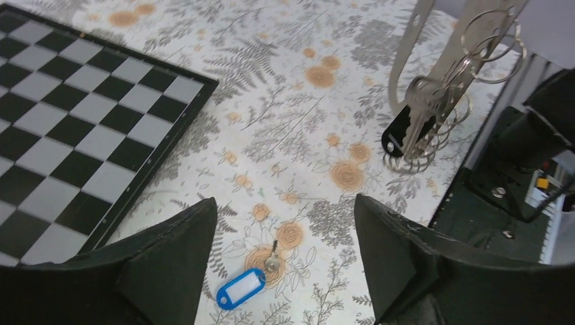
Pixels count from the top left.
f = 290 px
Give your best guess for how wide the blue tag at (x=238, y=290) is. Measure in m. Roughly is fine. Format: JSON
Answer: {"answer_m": 0.02}
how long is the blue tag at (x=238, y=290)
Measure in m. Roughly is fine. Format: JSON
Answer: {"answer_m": 0.05}
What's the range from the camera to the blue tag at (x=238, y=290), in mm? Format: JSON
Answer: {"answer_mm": 267}
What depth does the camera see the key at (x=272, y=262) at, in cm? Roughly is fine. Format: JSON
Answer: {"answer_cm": 29}
